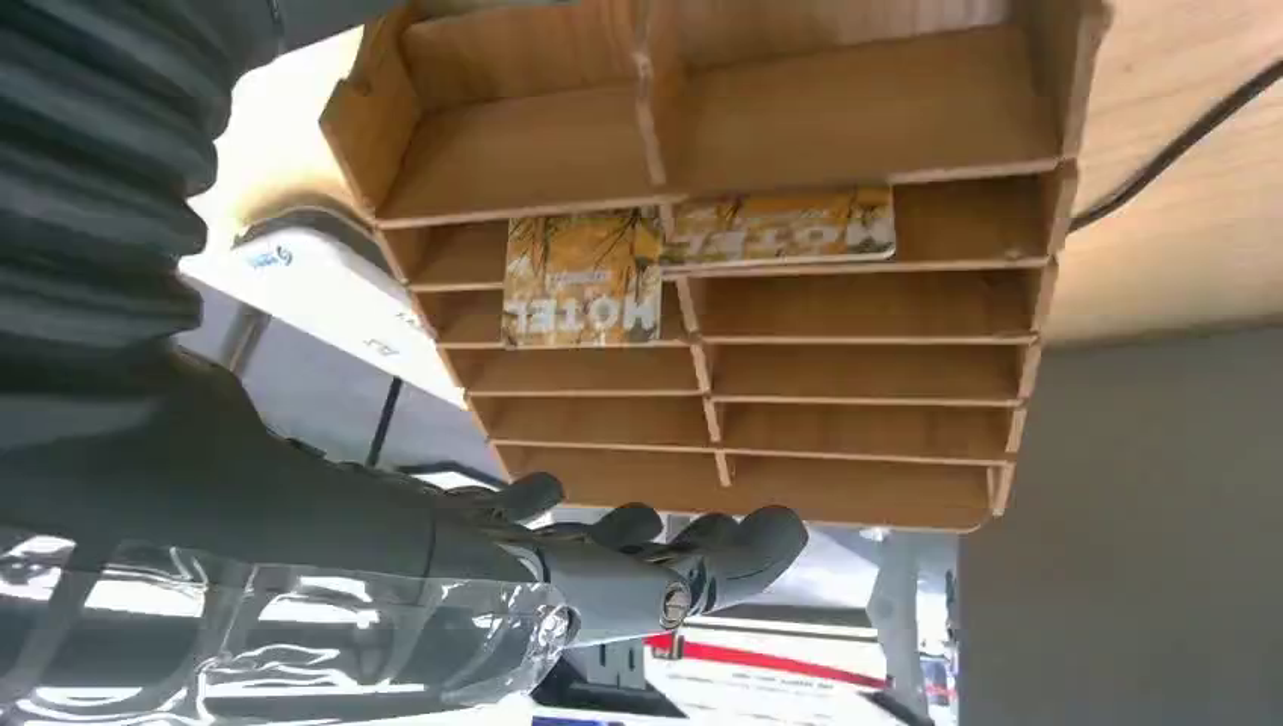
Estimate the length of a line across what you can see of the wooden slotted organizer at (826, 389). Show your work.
Physical size ≈ 20.7 cm
Edges: (394, 265), (1055, 265)
Size in pixels = 1055 - 394 = 661 px
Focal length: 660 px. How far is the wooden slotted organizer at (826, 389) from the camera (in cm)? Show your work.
Depth = focal length · physical size / size in pixels = 660 · 20.7 / 661 = 20.7 cm
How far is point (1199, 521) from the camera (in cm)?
29.8
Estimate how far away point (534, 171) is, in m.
0.209
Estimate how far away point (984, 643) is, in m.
0.309
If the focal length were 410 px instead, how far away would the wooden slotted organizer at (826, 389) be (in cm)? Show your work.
Depth = focal length · physical size / size in pixels = 410 · 20.7 / 661 = 12.8 cm
